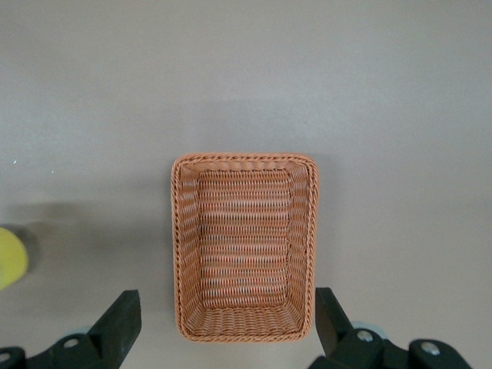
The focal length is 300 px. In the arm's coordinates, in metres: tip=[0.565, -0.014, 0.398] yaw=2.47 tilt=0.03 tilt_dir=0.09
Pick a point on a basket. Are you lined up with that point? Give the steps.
Basket: at (244, 246)
Going straight down, the gripper lands at: (243, 189)
Error right in the picture: about 0.000 m
Error up in the picture: about -0.110 m
Picture right, in the arm's axes = (cos(yaw), sin(yaw)) = (cos(2.47), sin(2.47)) = (-0.783, 0.622)
Picture up, in the arm's axes = (-sin(yaw), cos(yaw)) = (-0.622, -0.783)
Move = error right * picture right + error up * picture up = 0.000 * (-0.783, 0.622) + (-0.110) * (-0.622, -0.783) = (0.068, 0.086) m
Target = tip + move = (0.565, -0.014) + (0.068, 0.086) = (0.633, 0.072) m
Distance to move = sqrt(0.068^2 + 0.086^2) = 0.110 m
Lined up (within 0.02 m)? 0.110 >= 0.02, so no
